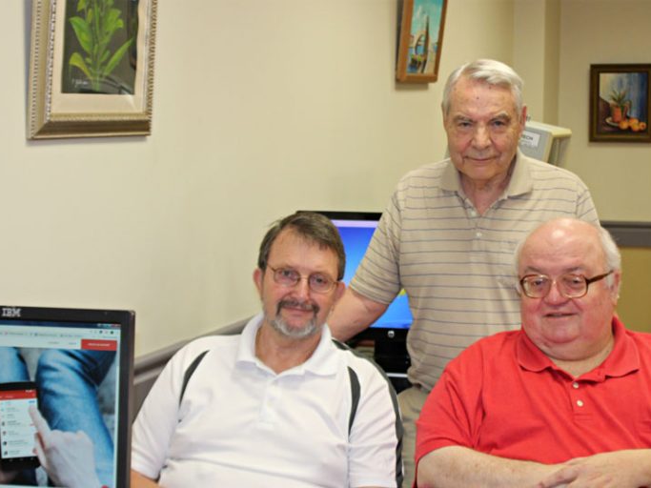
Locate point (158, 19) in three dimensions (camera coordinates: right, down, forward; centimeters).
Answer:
(-43, -58, 252)

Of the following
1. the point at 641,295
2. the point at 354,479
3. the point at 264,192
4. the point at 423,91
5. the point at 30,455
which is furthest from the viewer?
the point at 641,295

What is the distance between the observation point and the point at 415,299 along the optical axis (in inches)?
111

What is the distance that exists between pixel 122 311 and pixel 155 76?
43.4 inches

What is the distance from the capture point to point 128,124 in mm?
2388

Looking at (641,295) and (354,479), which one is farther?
(641,295)

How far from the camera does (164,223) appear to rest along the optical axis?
2.62 m

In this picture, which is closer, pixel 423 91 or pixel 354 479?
pixel 354 479

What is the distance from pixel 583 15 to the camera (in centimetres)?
706

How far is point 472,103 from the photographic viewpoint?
2669 millimetres

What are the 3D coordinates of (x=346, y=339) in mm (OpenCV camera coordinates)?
(63, 287, 2935)

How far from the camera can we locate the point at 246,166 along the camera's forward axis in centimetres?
309

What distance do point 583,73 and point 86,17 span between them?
18.1ft

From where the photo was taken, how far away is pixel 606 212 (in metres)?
7.08

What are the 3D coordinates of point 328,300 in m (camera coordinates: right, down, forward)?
(0.01, 0.13, 2.26)

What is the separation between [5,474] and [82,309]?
29 cm

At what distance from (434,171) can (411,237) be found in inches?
8.5

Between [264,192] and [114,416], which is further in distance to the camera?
[264,192]

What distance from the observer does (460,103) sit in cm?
268

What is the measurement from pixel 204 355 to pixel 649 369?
1.01 metres

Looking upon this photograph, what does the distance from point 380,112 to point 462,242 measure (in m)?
1.63

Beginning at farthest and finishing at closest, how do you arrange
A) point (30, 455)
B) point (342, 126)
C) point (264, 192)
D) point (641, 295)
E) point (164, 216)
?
point (641, 295)
point (342, 126)
point (264, 192)
point (164, 216)
point (30, 455)

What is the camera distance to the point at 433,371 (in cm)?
276
